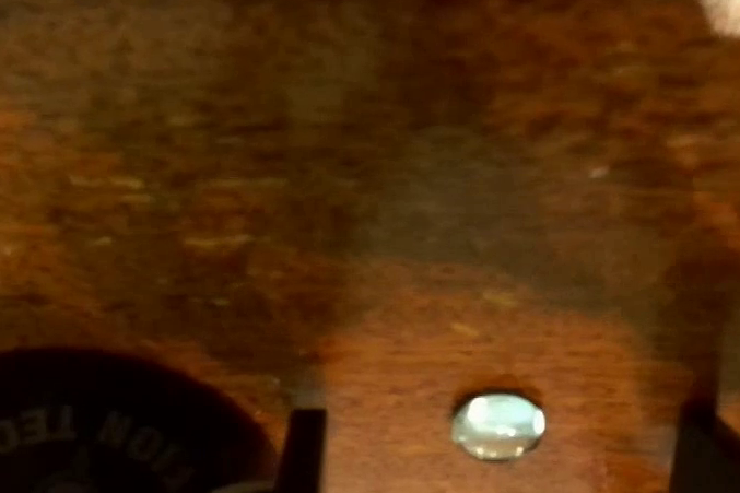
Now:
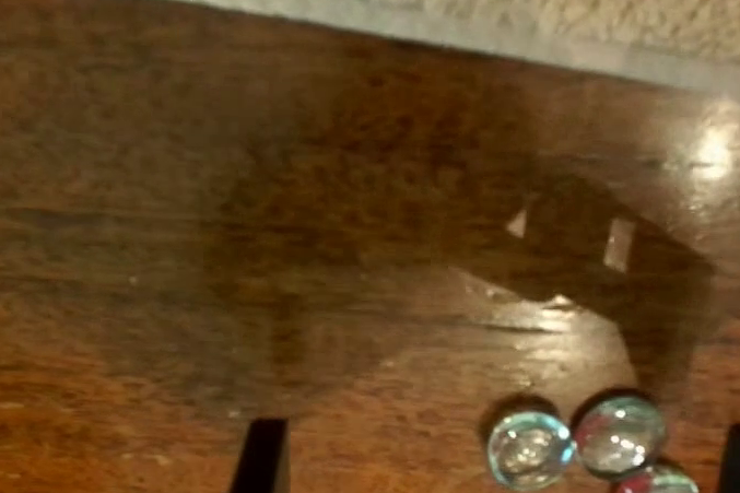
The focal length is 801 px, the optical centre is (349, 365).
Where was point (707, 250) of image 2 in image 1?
out of view
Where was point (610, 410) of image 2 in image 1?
out of view
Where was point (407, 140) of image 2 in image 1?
out of view
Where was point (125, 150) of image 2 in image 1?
out of view
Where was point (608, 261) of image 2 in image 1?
out of view
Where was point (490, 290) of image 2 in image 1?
out of view
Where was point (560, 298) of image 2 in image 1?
out of view
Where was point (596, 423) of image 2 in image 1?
out of view
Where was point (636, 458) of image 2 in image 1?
out of view
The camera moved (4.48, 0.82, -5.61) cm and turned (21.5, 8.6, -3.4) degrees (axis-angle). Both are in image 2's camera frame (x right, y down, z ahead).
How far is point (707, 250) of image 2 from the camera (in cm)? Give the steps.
In image 1: out of view, so can't triangulate
Depth by eye ~ 16.2 cm
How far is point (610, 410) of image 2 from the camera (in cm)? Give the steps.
In image 1: out of view, so can't triangulate
Depth by eye ~ 17.8 cm
